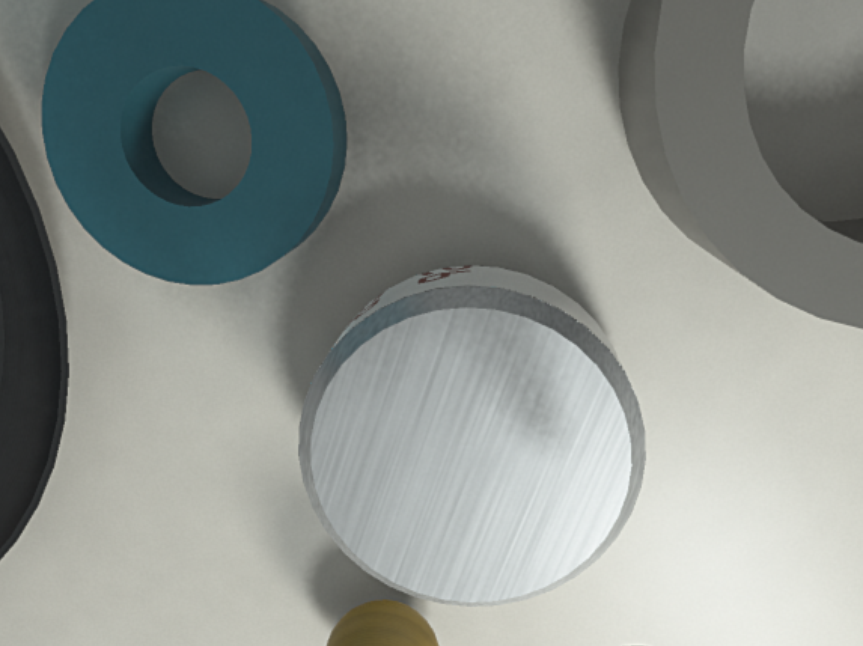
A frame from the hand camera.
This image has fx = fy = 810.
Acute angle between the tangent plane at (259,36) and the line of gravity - 90°
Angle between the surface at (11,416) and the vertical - 60°
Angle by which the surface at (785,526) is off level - 0°
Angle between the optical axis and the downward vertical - 15°
